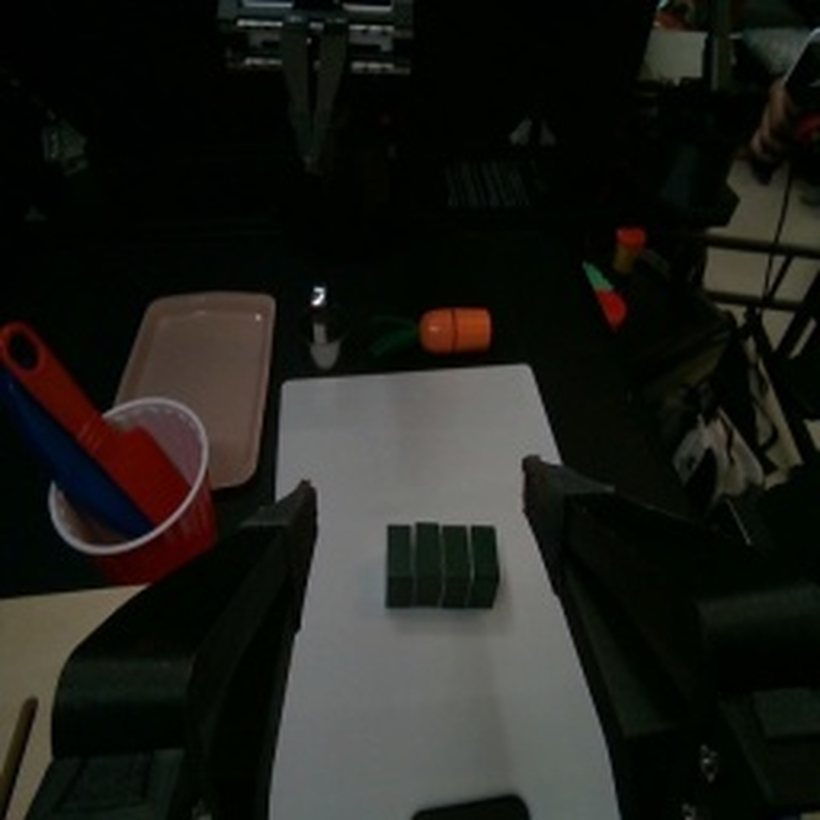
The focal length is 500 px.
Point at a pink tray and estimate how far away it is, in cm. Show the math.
Position in the image: (209, 353)
Opposite edges: (122, 376), (265, 395)
Apparent size = √((265 − 122)² + (395 − 376)²) = 144 px
Physical size ≈ 14.3 cm
Depth = focal length × physical size ÷ apparent size = 500 × 14.3 ÷ 144 = 49.7 cm
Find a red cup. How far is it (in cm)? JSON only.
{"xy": [190, 530], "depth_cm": 32.3}
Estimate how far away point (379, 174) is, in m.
0.629
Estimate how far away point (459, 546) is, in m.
0.370
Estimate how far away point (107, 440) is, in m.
0.324
